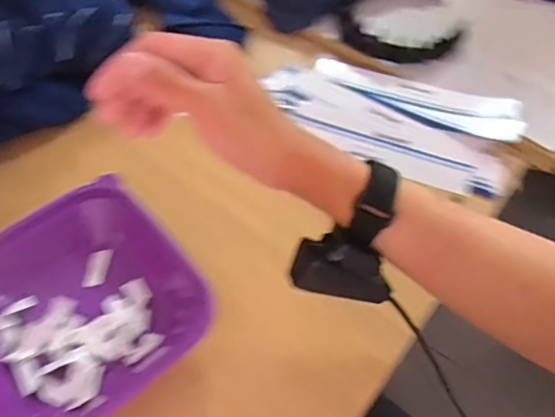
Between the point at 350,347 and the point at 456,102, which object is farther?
the point at 456,102

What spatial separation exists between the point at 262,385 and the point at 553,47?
51.1 centimetres

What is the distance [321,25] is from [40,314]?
1.405 ft

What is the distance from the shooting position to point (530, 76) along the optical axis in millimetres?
570

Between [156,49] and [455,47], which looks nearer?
[156,49]

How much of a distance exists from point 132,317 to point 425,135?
339mm

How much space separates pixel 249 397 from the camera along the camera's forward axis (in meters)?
0.401

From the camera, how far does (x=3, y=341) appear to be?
0.422 m

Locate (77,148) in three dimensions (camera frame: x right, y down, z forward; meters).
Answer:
(-0.199, -0.060, 0.522)

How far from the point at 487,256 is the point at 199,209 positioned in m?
0.278

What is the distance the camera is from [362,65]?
58.6cm

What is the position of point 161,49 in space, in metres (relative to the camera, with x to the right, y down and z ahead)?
(-0.069, -0.096, 0.311)

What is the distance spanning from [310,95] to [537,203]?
0.898m

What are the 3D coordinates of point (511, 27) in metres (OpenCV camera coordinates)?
(0.287, -0.222, 0.596)

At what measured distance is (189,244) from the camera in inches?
18.90

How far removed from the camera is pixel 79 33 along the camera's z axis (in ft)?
1.699

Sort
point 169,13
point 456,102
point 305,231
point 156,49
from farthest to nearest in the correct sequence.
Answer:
point 169,13 → point 456,102 → point 305,231 → point 156,49

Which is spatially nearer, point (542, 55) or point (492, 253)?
point (492, 253)

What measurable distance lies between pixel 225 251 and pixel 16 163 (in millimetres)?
221

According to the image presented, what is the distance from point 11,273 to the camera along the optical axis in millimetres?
442

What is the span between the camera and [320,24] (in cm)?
60.2

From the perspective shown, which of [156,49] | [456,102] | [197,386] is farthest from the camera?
[456,102]

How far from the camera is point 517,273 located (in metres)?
0.316
